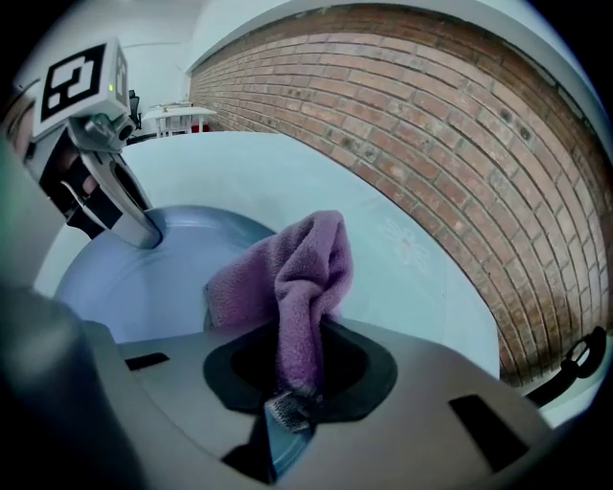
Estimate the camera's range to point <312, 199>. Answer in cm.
25.8cm
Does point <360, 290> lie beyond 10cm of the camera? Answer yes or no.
yes
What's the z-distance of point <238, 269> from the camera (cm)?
10.3cm
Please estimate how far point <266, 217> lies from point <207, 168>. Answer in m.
0.182m
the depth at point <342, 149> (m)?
0.470m
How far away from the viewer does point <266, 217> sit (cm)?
19.0cm
